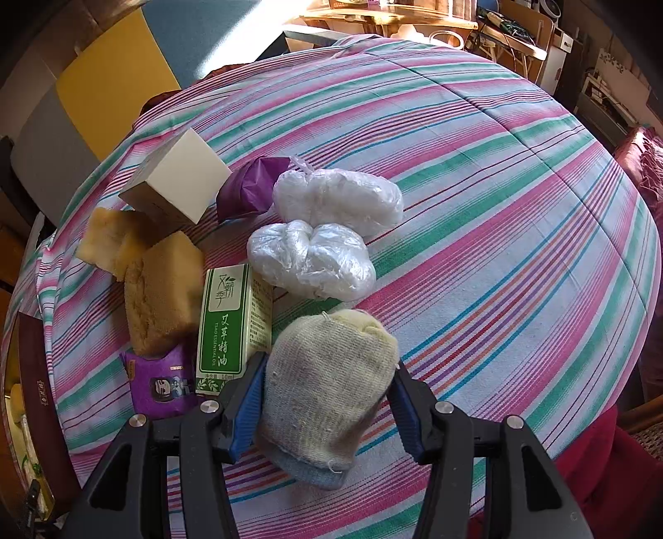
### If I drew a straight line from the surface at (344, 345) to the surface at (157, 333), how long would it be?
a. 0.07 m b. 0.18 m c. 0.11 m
c. 0.11 m

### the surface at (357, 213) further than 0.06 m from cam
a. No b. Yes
b. Yes

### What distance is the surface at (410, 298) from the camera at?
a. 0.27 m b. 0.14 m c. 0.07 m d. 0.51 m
b. 0.14 m

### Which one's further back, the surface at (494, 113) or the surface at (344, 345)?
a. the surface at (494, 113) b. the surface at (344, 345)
a. the surface at (494, 113)

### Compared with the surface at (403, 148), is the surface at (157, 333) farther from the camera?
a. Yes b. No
b. No

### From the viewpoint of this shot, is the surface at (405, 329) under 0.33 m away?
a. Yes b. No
a. Yes

